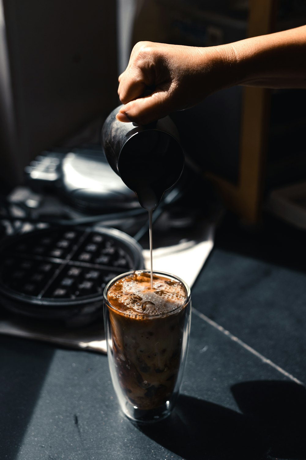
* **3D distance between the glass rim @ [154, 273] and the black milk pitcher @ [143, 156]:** 4.9 inches
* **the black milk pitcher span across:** 3.4 inches
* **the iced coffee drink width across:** 3.0 inches
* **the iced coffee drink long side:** 5.5 inches
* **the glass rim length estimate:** 3.4 inches
